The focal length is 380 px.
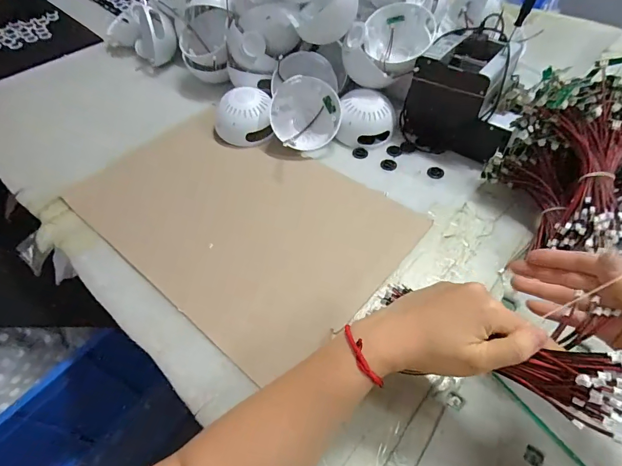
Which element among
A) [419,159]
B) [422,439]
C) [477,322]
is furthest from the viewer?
[419,159]

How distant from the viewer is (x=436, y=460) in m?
0.364

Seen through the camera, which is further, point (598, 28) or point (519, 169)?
point (598, 28)

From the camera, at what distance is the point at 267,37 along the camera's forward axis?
61.6 centimetres

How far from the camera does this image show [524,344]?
0.920 ft

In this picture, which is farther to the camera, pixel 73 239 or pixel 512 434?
pixel 73 239

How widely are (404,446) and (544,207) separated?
350mm

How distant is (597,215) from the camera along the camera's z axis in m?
0.422

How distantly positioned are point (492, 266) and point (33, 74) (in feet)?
2.729

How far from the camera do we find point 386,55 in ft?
2.109

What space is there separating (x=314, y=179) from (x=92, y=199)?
340 millimetres

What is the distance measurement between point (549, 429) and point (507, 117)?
1.371 feet

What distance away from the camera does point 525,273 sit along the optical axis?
14.47 inches

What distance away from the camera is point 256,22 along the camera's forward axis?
0.610 meters

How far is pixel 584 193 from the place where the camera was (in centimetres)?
44.6

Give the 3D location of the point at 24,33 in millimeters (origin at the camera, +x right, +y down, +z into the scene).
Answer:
(-644, -449, 849)

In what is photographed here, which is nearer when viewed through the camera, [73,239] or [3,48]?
[73,239]

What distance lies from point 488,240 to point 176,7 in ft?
2.326

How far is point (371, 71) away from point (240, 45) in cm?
22.0

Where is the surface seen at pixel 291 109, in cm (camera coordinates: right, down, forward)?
(-3.3, -20.8, 63.7)

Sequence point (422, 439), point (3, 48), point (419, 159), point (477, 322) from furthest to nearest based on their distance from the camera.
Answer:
point (3, 48), point (419, 159), point (422, 439), point (477, 322)

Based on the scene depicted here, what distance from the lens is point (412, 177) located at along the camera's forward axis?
58.9 cm

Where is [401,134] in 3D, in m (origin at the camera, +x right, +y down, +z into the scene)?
(0.156, -0.171, 0.655)
